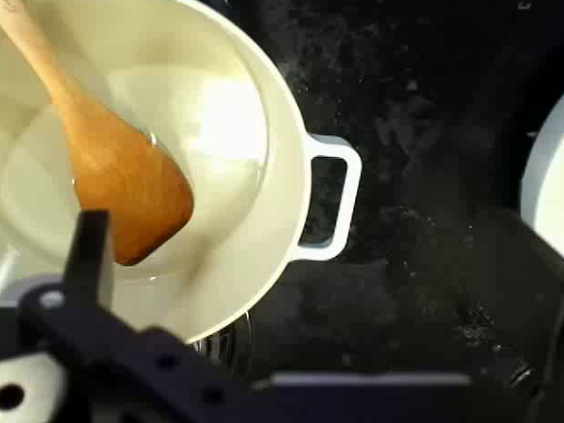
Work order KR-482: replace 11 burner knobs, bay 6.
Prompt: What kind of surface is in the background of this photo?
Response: A dark, marked stovetop

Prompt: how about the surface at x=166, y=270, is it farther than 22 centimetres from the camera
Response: yes

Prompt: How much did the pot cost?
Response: Can't tell from the photo

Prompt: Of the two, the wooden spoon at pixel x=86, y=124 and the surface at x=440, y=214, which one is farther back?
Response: the surface at x=440, y=214

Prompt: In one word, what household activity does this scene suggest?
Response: Cooking

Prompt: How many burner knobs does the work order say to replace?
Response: The work order says to replace 11 burner knobs.

